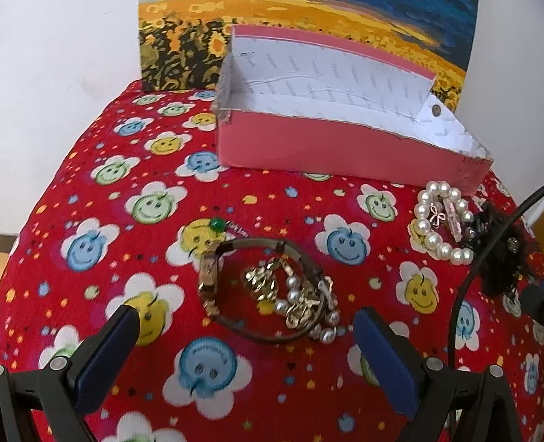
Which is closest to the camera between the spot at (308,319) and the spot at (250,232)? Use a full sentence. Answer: From the camera's viewpoint, the closer of the spot at (308,319) and the spot at (250,232) is the spot at (308,319).
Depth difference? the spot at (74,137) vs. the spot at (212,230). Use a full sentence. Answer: Taking the spot at (212,230) as the reference, the spot at (74,137) is farther away by 22.1 centimeters.
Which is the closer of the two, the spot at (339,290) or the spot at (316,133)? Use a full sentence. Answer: Of the spot at (339,290) and the spot at (316,133), the one in front from the camera's view is the spot at (339,290).
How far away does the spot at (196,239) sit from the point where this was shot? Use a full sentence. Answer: The depth of the spot at (196,239) is 14.8 centimeters.
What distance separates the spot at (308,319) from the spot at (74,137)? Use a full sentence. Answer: Taking depth into account, the spot at (308,319) and the spot at (74,137) are 52.0 centimeters apart.
